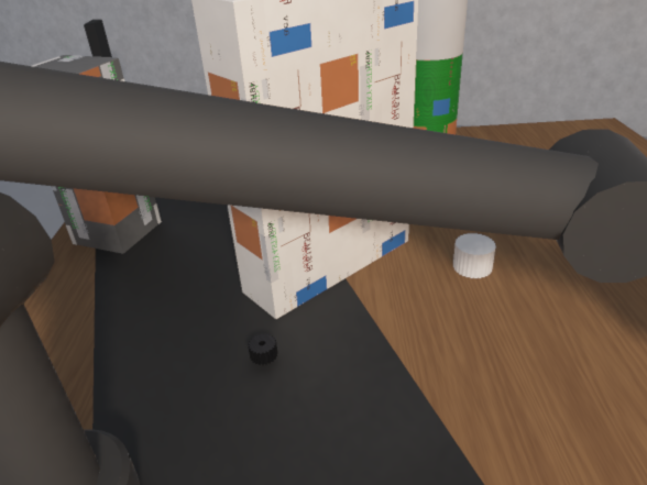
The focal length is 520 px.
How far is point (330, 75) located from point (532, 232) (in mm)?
220

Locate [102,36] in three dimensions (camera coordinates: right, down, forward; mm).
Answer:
(-801, -747, 1892)

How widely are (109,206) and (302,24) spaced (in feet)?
1.007

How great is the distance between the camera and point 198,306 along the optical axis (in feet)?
1.679

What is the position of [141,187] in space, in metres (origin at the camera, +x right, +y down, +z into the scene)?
(-0.077, -0.023, 0.220)

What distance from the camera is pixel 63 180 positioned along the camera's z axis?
21.4 cm

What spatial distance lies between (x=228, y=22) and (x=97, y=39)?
176.4 centimetres

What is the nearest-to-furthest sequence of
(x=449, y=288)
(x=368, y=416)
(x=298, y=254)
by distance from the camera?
(x=368, y=416), (x=298, y=254), (x=449, y=288)

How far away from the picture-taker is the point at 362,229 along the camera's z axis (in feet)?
1.714

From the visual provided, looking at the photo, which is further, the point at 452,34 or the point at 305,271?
the point at 452,34

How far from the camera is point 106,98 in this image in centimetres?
20.7

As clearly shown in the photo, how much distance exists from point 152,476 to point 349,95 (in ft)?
1.073

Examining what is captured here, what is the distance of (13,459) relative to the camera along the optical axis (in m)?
0.273

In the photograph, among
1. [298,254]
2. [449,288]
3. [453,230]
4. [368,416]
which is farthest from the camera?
[453,230]

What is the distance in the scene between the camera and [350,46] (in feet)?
1.371

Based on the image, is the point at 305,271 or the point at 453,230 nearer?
the point at 305,271

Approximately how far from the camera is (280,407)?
1.328 ft

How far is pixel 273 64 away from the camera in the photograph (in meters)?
0.376

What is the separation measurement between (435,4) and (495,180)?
445 millimetres

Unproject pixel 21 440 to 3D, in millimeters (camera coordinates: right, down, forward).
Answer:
(-153, 100, 268)

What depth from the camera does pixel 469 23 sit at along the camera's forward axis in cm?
263.5

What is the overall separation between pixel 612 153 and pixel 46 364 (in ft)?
1.051

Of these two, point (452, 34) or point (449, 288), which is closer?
point (449, 288)
